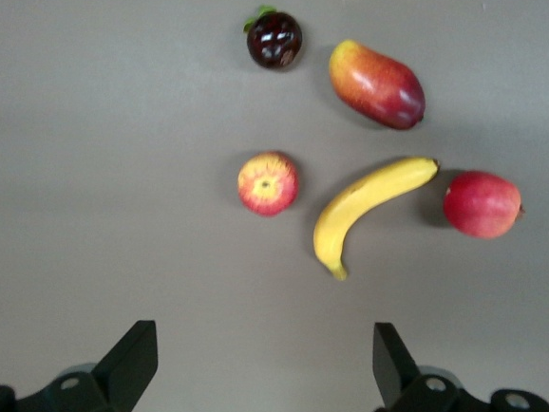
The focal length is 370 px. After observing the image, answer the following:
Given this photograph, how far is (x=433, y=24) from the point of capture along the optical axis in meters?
0.406

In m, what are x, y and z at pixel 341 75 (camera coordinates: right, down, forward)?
(0.072, -0.140, 0.389)

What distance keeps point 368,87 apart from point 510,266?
1.009 ft

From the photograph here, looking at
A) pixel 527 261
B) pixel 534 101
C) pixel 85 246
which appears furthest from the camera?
pixel 85 246

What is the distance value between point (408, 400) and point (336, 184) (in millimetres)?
381

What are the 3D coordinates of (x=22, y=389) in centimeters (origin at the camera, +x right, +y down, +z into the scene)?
(-40.2, 29.3, 60.2)

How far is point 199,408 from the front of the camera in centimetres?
58.0

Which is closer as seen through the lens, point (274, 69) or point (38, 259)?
point (274, 69)

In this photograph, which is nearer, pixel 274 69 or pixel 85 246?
pixel 274 69

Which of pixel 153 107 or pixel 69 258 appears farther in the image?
pixel 69 258

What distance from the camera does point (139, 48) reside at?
0.446 metres

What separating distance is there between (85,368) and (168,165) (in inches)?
15.12

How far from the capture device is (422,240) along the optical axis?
0.474 m

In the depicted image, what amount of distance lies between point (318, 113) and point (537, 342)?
1.430 feet

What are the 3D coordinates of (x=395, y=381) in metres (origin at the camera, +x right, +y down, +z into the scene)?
(0.039, 0.057, 0.118)

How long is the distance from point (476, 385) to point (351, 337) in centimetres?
19.7

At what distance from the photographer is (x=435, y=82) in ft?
1.384

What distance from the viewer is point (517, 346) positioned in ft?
1.640

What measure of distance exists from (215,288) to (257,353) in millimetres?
120

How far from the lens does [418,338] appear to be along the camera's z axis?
20.12 inches

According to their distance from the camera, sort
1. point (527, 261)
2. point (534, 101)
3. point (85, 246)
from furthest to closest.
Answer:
point (85, 246), point (527, 261), point (534, 101)

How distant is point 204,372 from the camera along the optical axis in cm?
56.1

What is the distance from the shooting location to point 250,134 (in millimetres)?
461
